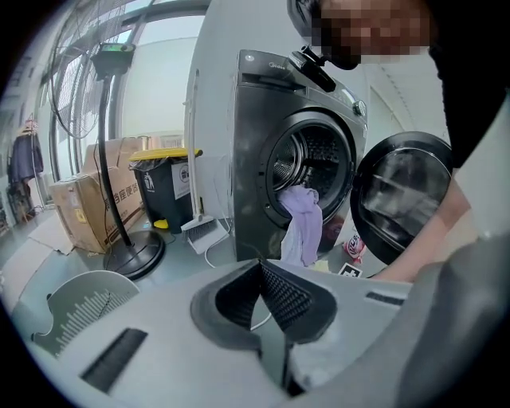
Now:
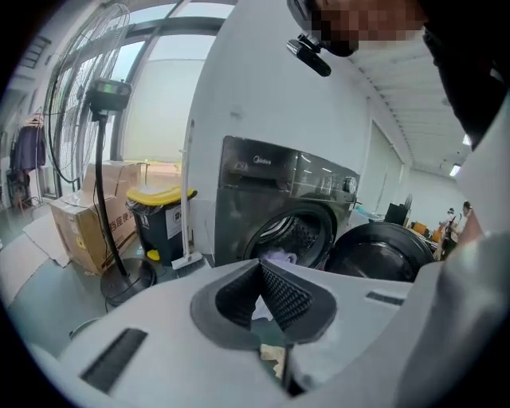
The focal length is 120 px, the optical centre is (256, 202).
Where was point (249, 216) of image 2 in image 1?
[269, 115]
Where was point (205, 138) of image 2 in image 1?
[206, 100]
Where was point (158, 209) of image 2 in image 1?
[163, 161]
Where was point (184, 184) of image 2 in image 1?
[190, 134]
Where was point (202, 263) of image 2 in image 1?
[214, 225]
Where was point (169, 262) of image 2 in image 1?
[178, 228]
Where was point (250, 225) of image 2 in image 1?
[272, 127]
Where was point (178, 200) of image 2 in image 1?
[185, 155]
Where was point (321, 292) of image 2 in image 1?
on the gripper
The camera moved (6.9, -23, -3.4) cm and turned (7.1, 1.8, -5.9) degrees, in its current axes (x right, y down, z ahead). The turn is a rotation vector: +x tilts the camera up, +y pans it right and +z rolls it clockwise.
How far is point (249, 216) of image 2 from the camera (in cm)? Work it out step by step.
Match in image 1: (269, 115)
Lens distortion: too large to triangulate
Depth ≈ 33.8 cm
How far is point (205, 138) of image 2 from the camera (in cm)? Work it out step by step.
Match in image 1: (206, 100)
Lens distortion: too large to triangulate
Depth ≈ 84.9 cm
